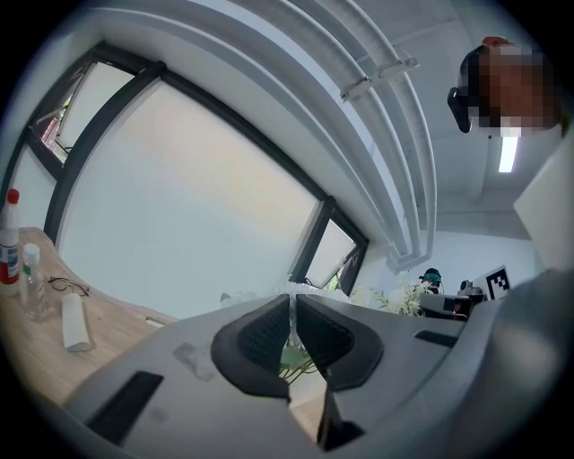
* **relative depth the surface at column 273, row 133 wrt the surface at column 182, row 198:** 10.2 centimeters
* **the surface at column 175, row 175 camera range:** 56.9 centimeters
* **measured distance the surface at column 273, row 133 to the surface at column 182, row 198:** 63.7 centimeters
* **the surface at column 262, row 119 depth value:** 63.7 centimeters
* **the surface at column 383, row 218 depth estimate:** 122.2 centimeters
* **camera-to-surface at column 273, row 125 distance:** 66.0 centimeters
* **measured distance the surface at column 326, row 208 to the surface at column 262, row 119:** 79.2 centimeters
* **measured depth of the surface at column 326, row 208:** 109.5 centimeters
